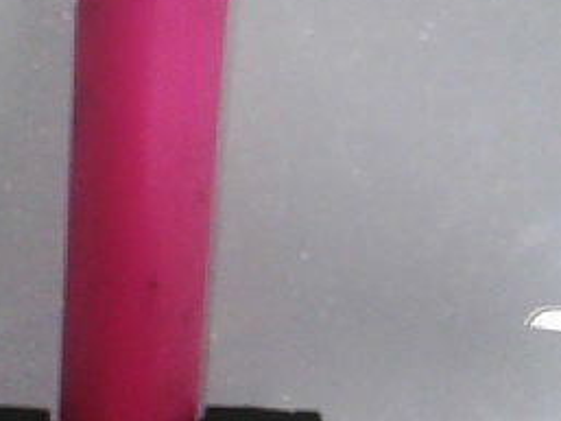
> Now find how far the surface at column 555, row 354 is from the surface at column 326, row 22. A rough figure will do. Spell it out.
five centimetres
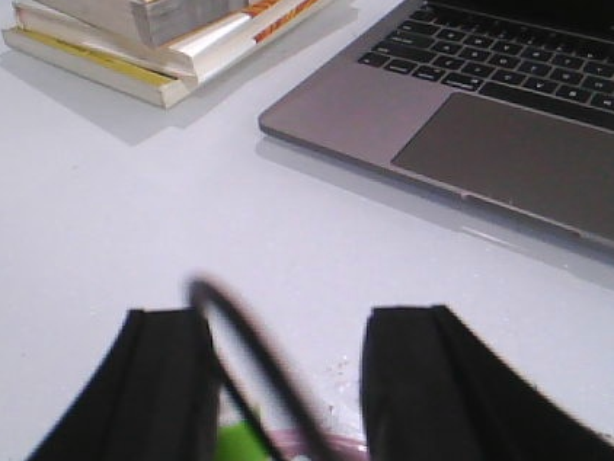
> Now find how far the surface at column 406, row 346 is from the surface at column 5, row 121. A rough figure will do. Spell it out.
thirty-eight centimetres
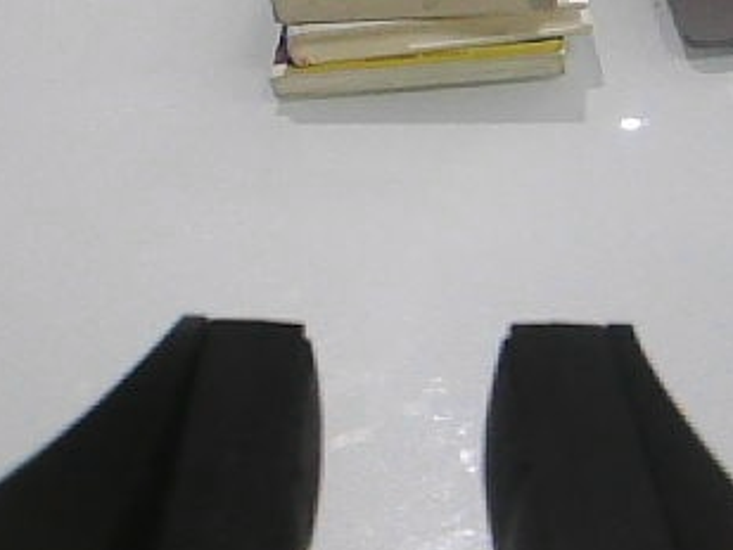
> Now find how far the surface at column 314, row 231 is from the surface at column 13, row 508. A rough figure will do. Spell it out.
forty-four centimetres
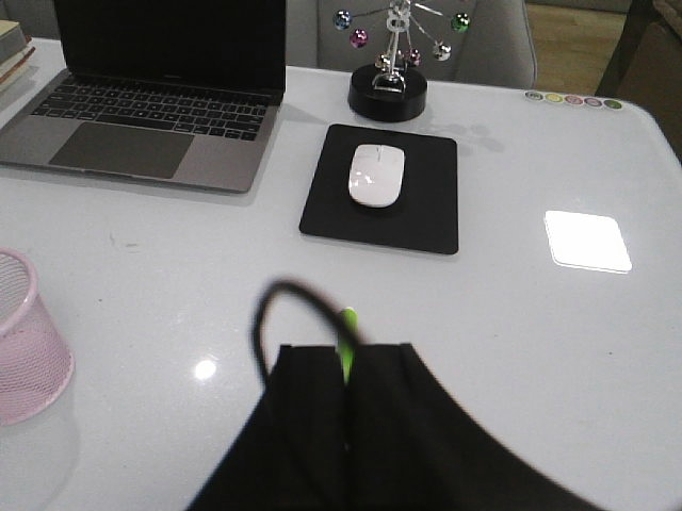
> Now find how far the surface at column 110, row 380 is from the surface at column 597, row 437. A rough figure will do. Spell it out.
thirty-seven centimetres
